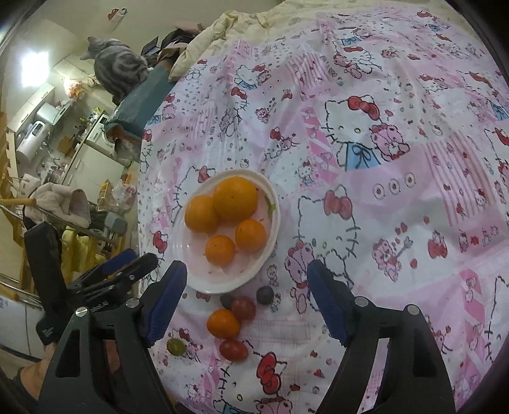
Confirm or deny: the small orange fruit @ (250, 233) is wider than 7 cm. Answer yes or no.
no
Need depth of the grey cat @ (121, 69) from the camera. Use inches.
Roughly 17.0 in.
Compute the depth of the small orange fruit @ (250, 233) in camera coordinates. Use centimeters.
I'd estimate 24.5 cm.
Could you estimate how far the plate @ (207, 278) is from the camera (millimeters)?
The camera is 278 mm from the plate @ (207, 278).
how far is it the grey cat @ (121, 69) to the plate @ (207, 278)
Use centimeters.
71.1 cm
